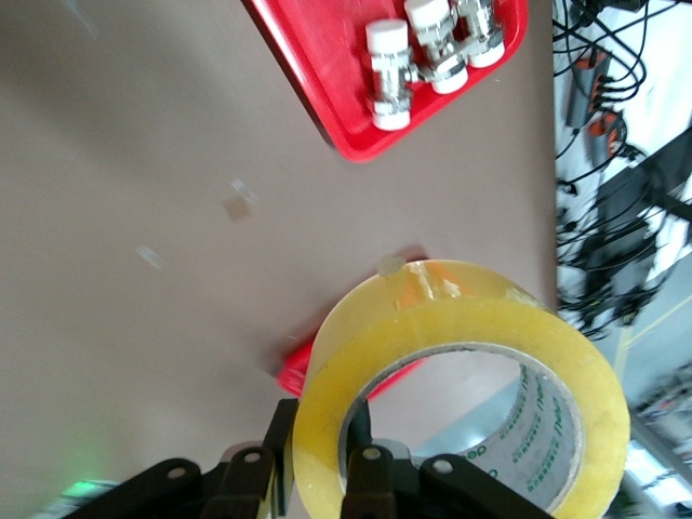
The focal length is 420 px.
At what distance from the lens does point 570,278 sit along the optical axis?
3.098 ft

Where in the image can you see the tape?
(454,357)

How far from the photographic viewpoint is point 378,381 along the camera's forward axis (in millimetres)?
130

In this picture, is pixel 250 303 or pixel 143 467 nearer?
pixel 250 303

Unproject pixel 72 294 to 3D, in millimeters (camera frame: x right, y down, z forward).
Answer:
(-316, 35, 475)

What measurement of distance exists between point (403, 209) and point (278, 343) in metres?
0.297

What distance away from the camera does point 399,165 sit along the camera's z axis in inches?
22.32

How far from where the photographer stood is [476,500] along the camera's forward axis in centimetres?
9.5

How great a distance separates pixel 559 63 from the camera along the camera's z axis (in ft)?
1.898

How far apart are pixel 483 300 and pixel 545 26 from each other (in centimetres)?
55.3

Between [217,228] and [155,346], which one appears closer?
[217,228]

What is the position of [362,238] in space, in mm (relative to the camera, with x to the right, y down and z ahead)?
(20, -38, 623)

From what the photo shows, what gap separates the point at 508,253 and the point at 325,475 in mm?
768

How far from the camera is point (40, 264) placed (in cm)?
43.7

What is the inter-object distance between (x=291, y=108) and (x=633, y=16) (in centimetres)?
48.4

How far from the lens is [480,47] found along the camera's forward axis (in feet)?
1.484

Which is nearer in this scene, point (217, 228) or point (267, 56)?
point (267, 56)

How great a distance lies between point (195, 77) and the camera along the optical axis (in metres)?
0.392
